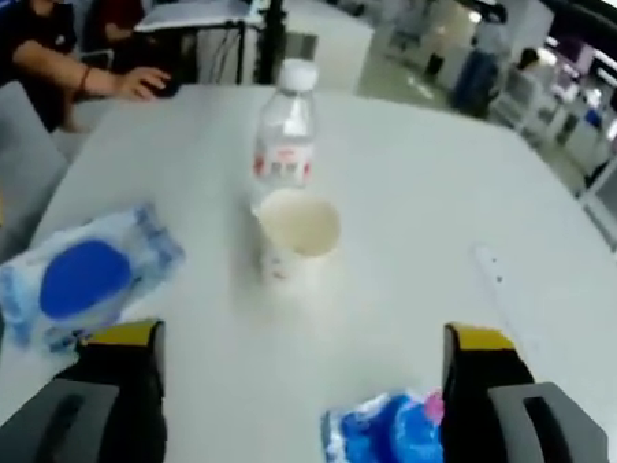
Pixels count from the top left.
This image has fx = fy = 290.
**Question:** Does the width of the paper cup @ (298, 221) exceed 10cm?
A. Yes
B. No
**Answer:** B.

